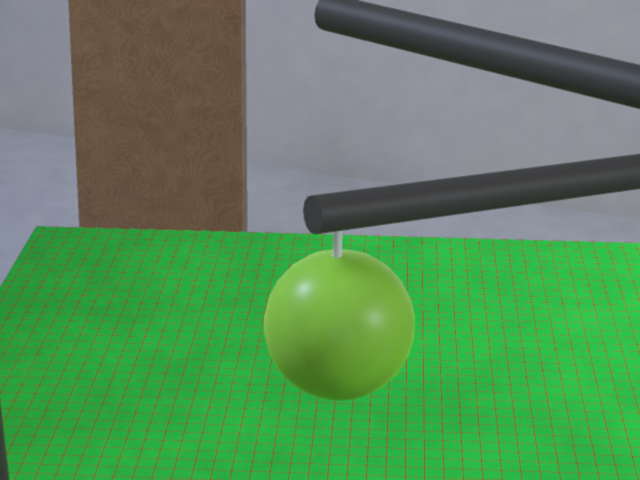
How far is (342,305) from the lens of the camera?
0.45 meters

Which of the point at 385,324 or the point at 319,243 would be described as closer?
the point at 385,324

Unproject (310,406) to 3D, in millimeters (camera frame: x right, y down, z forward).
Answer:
(-5, 86, 852)

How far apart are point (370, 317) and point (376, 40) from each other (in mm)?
164

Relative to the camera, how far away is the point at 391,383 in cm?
87.7

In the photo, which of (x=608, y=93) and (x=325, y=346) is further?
(x=608, y=93)

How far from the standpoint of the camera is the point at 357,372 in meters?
0.45

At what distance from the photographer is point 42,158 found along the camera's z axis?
158.03 inches

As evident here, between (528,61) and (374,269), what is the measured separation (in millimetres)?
118

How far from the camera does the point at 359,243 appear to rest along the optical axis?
3.495ft

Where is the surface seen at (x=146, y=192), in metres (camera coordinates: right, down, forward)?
(-0.200, -0.055, 1.894)

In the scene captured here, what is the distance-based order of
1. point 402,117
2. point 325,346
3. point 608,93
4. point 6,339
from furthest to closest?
point 402,117 > point 6,339 > point 608,93 > point 325,346

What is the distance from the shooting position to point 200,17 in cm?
181.4

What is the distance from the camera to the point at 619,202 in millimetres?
3666

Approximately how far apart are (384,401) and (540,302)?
0.535 ft

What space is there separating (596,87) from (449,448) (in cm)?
32.8

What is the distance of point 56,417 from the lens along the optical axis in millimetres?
838
